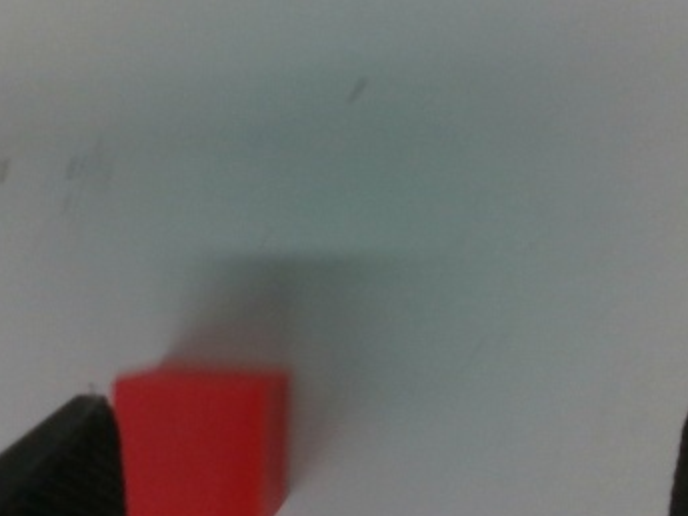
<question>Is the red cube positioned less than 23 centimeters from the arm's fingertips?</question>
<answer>Yes</answer>
